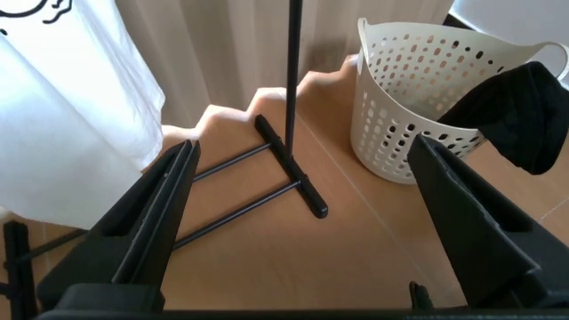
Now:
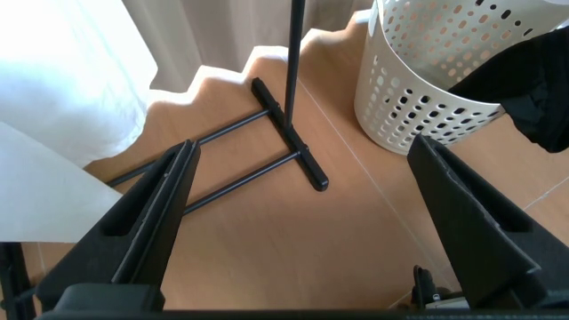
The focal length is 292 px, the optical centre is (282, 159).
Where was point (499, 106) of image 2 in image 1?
[477, 131]
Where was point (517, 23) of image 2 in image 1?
[490, 62]
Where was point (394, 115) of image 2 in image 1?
[385, 143]
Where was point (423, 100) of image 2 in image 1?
[409, 128]
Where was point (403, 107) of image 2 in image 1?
[392, 135]
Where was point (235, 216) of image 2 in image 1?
[238, 243]
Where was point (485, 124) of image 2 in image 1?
[469, 149]
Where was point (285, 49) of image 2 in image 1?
[285, 88]
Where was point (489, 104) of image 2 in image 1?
[468, 129]
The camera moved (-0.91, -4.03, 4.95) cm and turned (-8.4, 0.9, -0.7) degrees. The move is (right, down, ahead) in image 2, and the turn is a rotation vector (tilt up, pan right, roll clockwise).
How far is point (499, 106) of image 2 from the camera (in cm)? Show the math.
Same point in image 1: (477, 131)
Lens distortion: small
Corrected for the turn = (477, 131) rotated by (8.4, -0.9, 0.7) degrees = (476, 90)
Shift in x = 476 − 499 = -23 px
Pixels from centre = 476 − 282 = 194 px
Depth = (focal length × move right − pixels from centre × move ahead) / shift = (292 × (-0.91) − 194 × 4.95) / (-23) = (-265.72 − 960.3) / (-23) = -1226.02 / (-23) = 53.3 cm
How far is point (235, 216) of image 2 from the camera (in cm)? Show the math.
Same point in image 1: (238, 243)
Lens distortion: small
Corrected for the turn = (238, 243) rotated by (8.4, -0.9, 0.7) degrees = (234, 198)
Shift in y = 198 − 216 = -18 px
Pixels from centre = 198 − 159 = 39 px
Depth = (focal length × move down − pixels from centre × move ahead) / shift = (292 × (-4.03) − 39 × 4.95) / (-18) = (-1176.76 − 193.05) / (-18) = -1369.81 / (-18) = 76.1 cm
